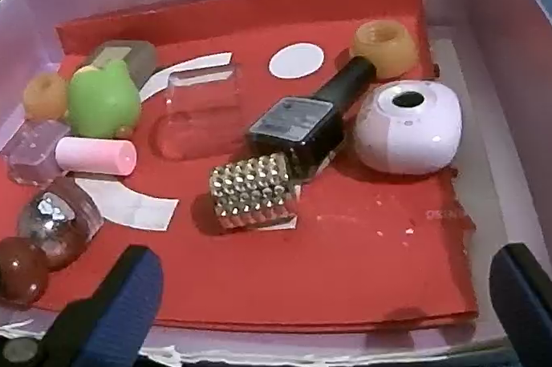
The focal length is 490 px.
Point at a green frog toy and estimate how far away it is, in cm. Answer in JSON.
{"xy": [103, 98], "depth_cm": 23.1}
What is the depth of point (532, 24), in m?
0.18
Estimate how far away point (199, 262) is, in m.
0.18
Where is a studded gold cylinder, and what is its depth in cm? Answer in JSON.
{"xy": [249, 193], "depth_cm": 18.0}
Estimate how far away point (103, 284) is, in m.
0.09
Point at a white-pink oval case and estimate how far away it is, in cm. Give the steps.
Pixel: (407, 127)
Edges: (352, 127), (462, 127)
Apparent size = 462 - 352 = 110 px
Physical size: about 4.5 cm
Distance = focal length * physical size / apparent size = 490 * 4.5 / 110 = 20.0 cm
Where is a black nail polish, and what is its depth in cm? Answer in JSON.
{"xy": [311, 117], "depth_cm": 20.9}
